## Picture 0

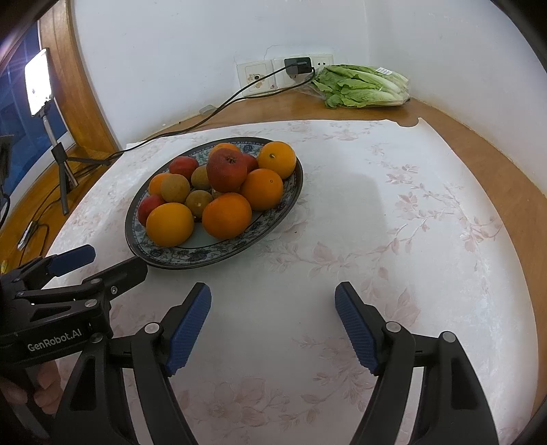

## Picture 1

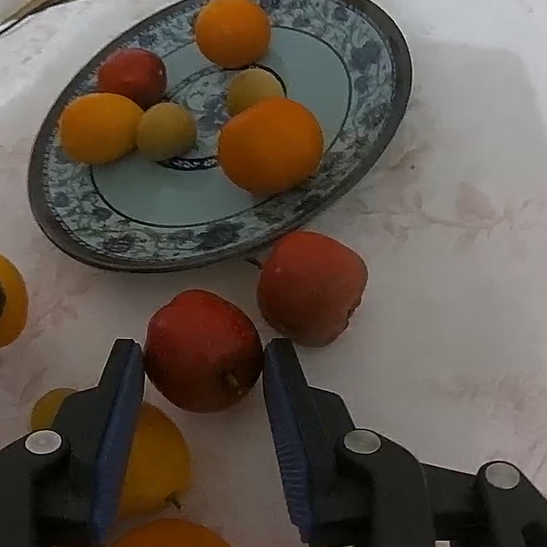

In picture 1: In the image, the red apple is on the left.
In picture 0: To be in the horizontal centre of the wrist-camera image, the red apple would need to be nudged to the right.
